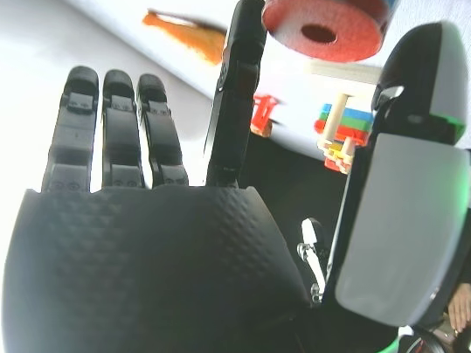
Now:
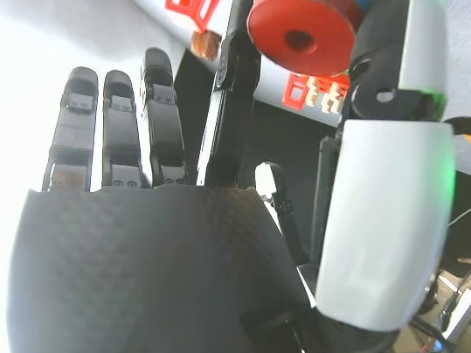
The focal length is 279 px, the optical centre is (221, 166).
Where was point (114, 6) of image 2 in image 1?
[196, 103]
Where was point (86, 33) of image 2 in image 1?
[177, 123]
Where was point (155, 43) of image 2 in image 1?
hidden
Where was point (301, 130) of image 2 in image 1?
[344, 184]
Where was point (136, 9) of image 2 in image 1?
[210, 102]
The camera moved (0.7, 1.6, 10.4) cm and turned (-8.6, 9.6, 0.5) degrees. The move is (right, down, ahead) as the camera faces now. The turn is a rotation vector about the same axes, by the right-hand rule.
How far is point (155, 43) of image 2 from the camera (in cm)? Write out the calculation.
In image 1: hidden, so can't triangulate
Depth by eye ≈ 37.4 cm
